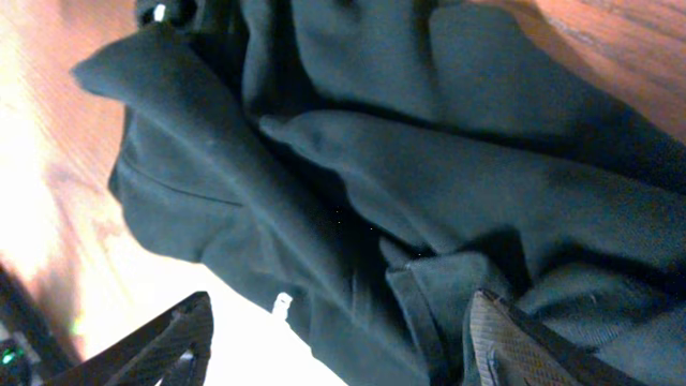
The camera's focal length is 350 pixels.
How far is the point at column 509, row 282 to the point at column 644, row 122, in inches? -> My estimate is 3.0 inches.
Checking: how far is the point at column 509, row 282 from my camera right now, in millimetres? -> Close to 140 millimetres.
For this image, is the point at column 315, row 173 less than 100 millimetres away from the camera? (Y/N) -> N
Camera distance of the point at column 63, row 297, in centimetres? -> 34.8 centimetres from the camera.
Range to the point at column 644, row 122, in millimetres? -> The camera is 127 millimetres from the point at column 644, row 122.
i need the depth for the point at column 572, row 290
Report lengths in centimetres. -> About 12.3 centimetres.
